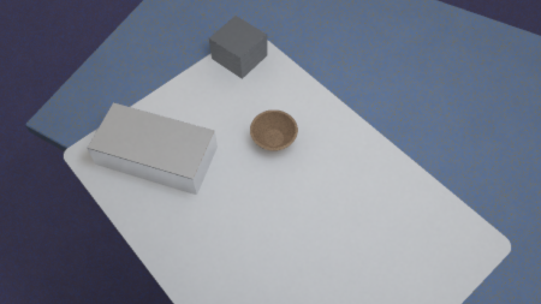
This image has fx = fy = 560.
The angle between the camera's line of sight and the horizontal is 60 deg.
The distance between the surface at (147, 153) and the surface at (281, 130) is 24.0 cm.
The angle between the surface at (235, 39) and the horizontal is 0 deg.
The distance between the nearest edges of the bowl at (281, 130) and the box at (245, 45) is 10.3 cm.
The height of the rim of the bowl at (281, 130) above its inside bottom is 2.7 cm.
